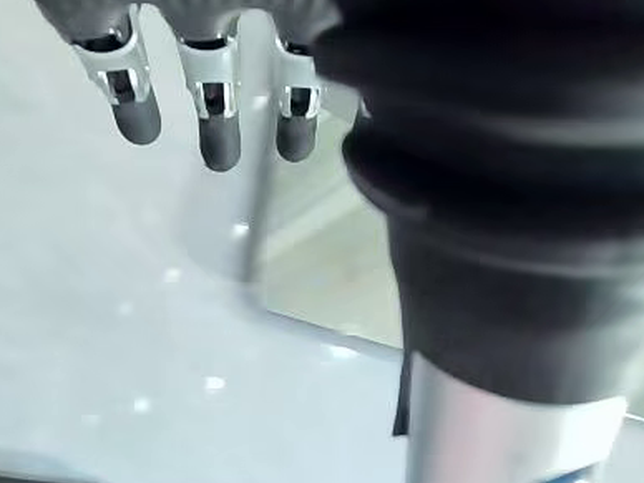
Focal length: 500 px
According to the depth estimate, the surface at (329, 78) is 6.7 cm from the camera.
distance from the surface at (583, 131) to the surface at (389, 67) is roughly 2.2 cm
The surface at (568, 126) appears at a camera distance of 5.4 cm.
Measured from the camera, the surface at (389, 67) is 5.9 cm away.
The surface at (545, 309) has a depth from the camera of 7.0 cm.
